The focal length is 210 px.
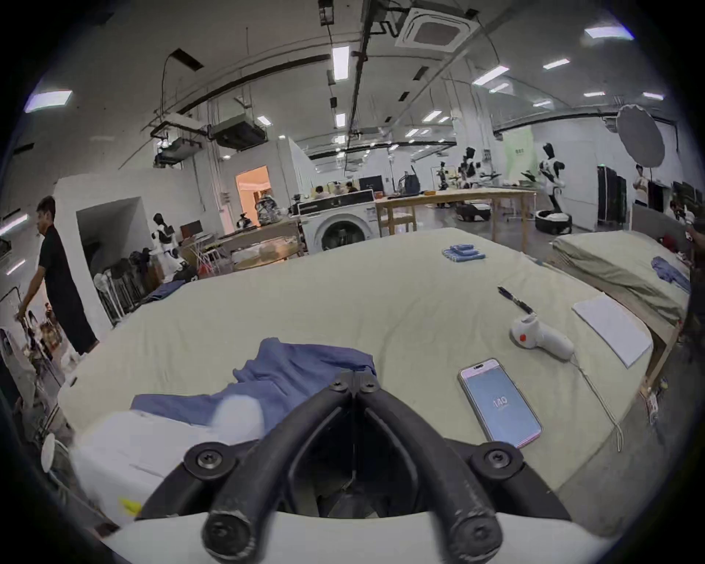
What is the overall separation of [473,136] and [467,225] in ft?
12.222

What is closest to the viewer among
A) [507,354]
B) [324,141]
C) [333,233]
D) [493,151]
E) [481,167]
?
[507,354]

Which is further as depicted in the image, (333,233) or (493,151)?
(493,151)

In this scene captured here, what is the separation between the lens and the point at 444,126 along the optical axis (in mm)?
6762

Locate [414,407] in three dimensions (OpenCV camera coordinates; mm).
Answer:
(88, 177, 254)

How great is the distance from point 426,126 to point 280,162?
6248 millimetres

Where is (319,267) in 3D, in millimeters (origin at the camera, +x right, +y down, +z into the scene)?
(-144, -65, 894)

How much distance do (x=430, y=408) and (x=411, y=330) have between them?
181mm

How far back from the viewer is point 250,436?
234mm

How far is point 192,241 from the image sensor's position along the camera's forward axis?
4158 mm

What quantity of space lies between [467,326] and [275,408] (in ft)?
1.262

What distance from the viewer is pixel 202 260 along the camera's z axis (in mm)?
3961

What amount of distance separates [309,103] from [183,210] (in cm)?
639.9

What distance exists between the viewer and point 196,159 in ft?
14.532

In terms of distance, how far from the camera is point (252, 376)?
0.356 meters

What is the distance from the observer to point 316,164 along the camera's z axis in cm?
785.2

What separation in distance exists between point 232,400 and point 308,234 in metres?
1.432

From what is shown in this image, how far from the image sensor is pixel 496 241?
8.190 feet

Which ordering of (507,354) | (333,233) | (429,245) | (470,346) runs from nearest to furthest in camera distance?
1. (507,354)
2. (470,346)
3. (429,245)
4. (333,233)

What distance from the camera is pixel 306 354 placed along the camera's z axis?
15.11 inches

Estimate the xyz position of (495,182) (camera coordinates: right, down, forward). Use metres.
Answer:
(3.100, -2.163, 3.517)

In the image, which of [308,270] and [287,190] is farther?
[287,190]
